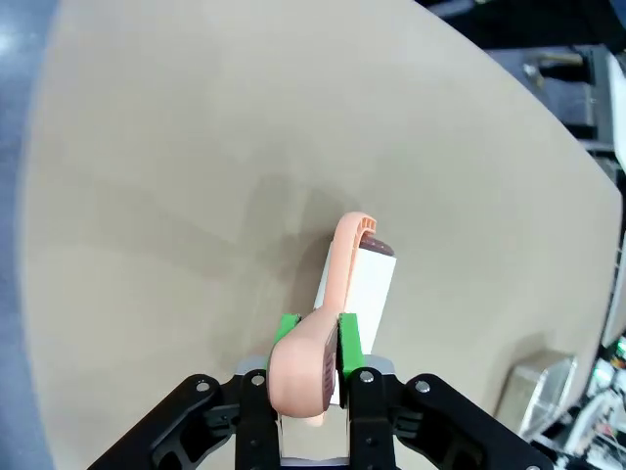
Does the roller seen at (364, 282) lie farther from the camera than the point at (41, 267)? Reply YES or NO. YES
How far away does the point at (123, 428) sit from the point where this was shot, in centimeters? about 19.0 centimeters
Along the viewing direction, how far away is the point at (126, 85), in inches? about 6.5 inches
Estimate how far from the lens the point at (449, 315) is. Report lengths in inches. about 12.9 inches
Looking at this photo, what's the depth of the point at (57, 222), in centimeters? about 15.9 centimeters
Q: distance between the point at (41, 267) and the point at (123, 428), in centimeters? about 11.7 centimeters
